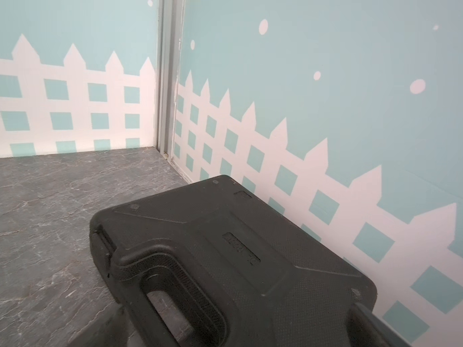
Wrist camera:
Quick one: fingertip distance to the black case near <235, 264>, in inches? 4.0 inches from the fingertips.
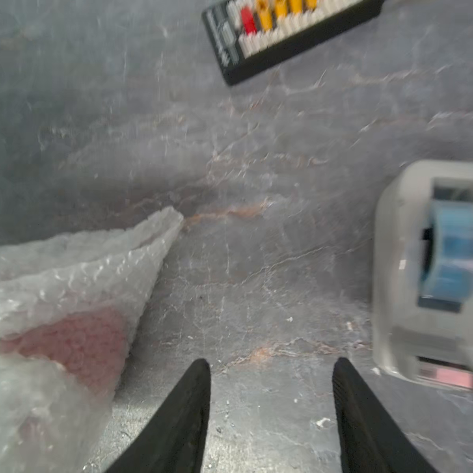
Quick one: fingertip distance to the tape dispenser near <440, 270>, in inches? 3.6 inches from the fingertips.
